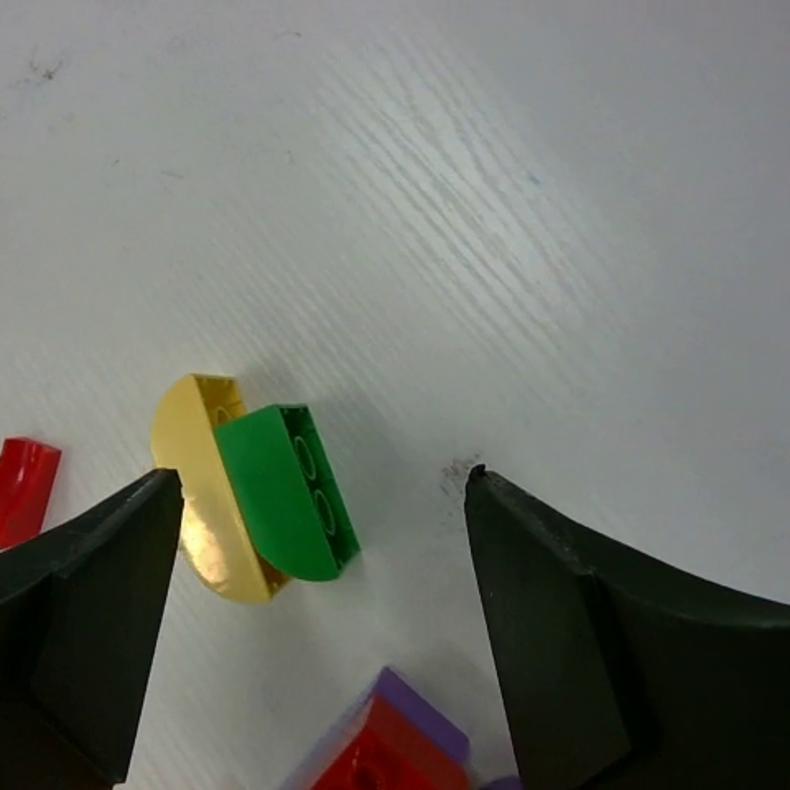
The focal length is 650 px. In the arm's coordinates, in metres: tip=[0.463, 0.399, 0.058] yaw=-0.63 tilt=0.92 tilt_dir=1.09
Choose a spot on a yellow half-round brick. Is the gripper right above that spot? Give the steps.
Yellow half-round brick: pixel (195, 478)
Going straight down, the gripper lands at: (352, 469)
Gap right in the image ≈ -0.037 m
Gap up in the image ≈ -0.001 m
Image right, in the arm's axes = (cos(yaw), sin(yaw)) = (cos(-0.63), sin(-0.63)) = (0.808, -0.589)
Image up, in the arm's axes = (-sin(yaw), cos(yaw)) = (0.589, 0.808)
Move = gap right × image right + gap up × image up = -0.037 × (0.808, -0.589) + (-0.001) × (0.589, 0.808) = (-0.030, 0.021) m
New position = tip + move = (0.463, 0.399) + (-0.030, 0.021) = (0.433, 0.420) m
Distance to move = √((-0.030)² + 0.021²) = 0.037 m
Lined up (within 0.02 m)? 0.037 ≥ 0.02, so no
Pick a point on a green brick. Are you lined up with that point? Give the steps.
Green brick: pixel (285, 494)
Going straight down, the gripper lands at: (352, 469)
Gap right in the image ≈ -0.012 m
Gap up in the image ≈ -0.005 m
Image right, in the arm's axes = (cos(yaw), sin(yaw)) = (cos(-0.63), sin(-0.63)) = (0.808, -0.589)
Image up, in the arm's axes = (-sin(yaw), cos(yaw)) = (0.589, 0.808)
Move = gap right × image right + gap up × image up = -0.012 × (0.808, -0.589) + (-0.005) × (0.589, 0.808) = (-0.013, 0.003) m
New position = tip + move = (0.463, 0.399) + (-0.013, 0.003) = (0.450, 0.402) m
Distance to move = √((-0.013)² + 0.003²) = 0.013 m
Lined up (within 0.02 m)? 0.013 < 0.02, so yes
